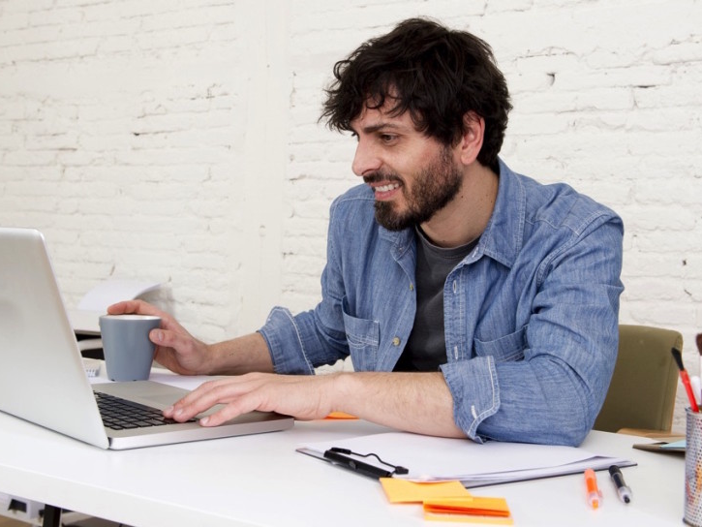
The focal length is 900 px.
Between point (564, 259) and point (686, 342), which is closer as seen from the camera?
point (564, 259)

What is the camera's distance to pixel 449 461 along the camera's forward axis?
999 mm

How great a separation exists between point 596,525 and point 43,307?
1.96 feet

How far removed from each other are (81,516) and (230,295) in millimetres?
854

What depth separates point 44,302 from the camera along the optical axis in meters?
0.96

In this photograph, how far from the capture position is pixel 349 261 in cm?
169

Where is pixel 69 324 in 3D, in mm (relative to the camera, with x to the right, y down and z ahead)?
(-292, 63, 940)

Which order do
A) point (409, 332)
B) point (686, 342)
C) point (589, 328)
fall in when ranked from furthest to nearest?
1. point (686, 342)
2. point (409, 332)
3. point (589, 328)

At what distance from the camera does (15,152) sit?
3665mm

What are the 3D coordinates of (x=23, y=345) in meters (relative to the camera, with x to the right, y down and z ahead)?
(-0.37, 0.09, 1.04)

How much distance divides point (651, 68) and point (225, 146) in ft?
4.77

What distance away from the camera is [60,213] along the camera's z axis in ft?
11.6

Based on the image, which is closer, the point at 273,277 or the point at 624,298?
the point at 624,298

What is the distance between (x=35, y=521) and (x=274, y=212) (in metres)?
1.25

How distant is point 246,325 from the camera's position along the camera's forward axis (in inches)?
121

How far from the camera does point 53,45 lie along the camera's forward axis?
356 cm

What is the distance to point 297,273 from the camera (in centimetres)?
296

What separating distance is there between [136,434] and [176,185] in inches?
90.4

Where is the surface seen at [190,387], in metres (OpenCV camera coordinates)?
(-0.26, 0.20, 1.44)

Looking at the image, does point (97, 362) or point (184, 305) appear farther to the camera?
point (184, 305)

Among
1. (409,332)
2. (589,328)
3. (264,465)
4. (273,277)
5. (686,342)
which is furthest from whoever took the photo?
(273,277)

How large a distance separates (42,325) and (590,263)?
2.50 ft

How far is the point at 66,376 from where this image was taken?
3.22 ft
